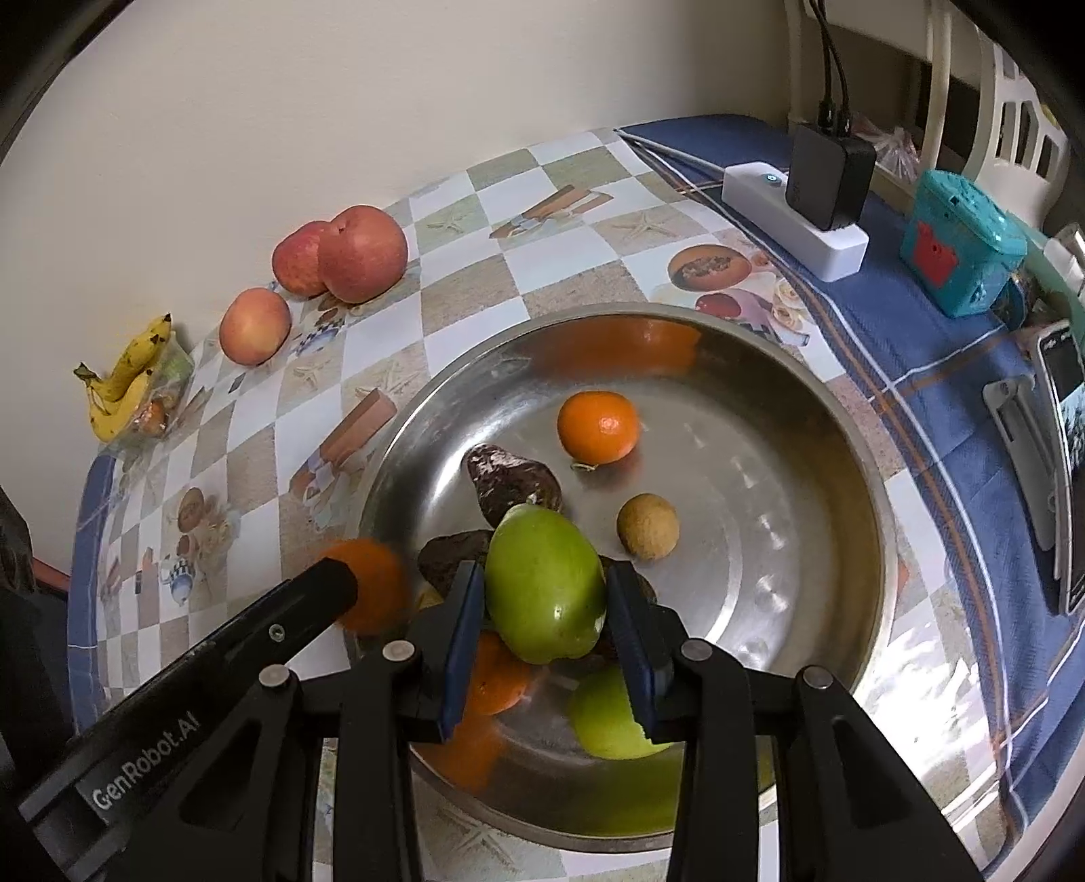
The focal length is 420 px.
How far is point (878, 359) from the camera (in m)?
0.166
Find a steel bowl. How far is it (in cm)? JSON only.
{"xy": [848, 475], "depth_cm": 13.5}
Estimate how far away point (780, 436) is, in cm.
16.6
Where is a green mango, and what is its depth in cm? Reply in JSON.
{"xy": [543, 584], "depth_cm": 11.4}
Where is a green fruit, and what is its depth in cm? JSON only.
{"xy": [614, 720], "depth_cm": 11.6}
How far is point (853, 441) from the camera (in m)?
0.133
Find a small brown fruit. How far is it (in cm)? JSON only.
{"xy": [648, 526], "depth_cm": 15.7}
